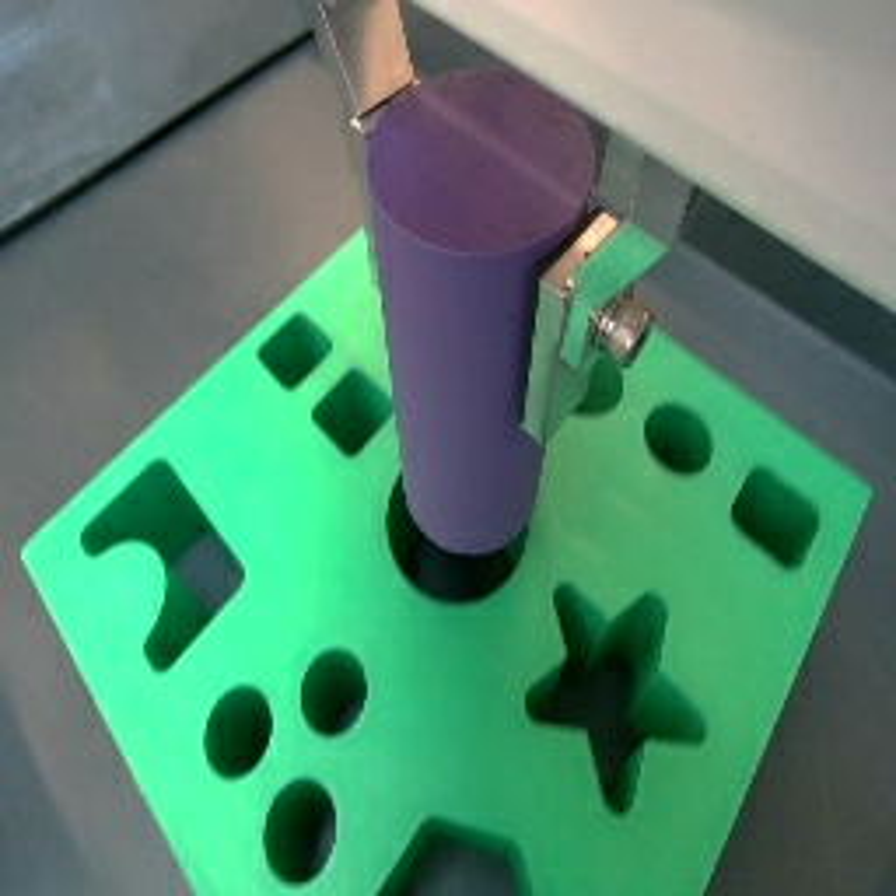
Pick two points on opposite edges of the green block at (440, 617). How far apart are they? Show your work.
True span ≈ 24.7 cm
Opposite edges: (101, 476), (760, 750)
Apparent span = √((760 - 101)² + (750 - 476)²) = 714 px
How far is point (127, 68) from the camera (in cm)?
38.9
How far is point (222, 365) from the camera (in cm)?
24.0
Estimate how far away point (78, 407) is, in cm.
29.6
